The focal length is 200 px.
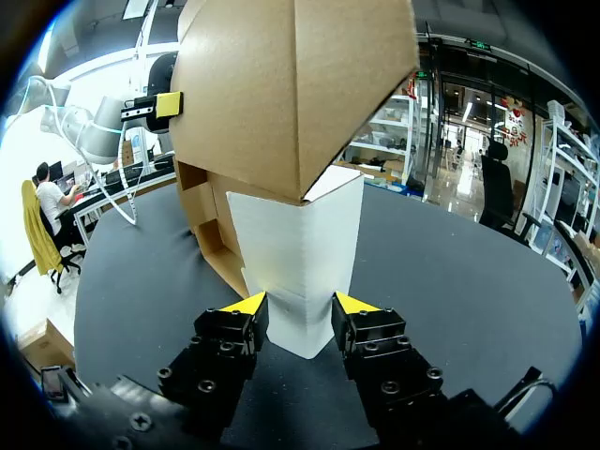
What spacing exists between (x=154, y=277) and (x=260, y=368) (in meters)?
0.184

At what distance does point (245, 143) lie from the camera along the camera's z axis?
7.9 cm

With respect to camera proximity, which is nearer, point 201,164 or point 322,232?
point 322,232

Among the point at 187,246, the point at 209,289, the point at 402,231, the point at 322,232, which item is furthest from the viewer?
the point at 402,231

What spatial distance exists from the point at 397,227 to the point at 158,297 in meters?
0.371

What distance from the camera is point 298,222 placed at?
7.8 cm

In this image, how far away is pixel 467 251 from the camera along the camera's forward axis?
24.4cm

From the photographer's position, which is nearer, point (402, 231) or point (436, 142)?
point (402, 231)

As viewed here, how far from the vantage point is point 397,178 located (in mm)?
2354

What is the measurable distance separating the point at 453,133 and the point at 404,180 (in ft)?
9.844

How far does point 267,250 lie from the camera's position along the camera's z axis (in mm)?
96

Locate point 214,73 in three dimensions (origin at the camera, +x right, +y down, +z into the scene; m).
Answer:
(-0.050, -0.086, 0.079)

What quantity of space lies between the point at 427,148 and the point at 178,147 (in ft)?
8.357

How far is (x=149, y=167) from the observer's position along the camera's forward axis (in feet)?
3.162

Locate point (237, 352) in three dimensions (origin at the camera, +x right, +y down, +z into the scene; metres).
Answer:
(-0.025, 0.049, 0.062)

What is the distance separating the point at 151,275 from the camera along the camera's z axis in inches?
7.94

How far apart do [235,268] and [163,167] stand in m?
1.260

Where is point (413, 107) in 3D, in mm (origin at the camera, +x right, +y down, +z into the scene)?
(1339, -1414, 1779)

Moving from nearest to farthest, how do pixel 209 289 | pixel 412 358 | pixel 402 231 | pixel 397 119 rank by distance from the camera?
pixel 412 358 < pixel 209 289 < pixel 402 231 < pixel 397 119

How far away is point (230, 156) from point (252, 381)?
0.153 meters

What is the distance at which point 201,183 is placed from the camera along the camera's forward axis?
0.220 metres

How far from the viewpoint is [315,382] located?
0.367 ft

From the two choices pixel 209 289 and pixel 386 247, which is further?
pixel 386 247
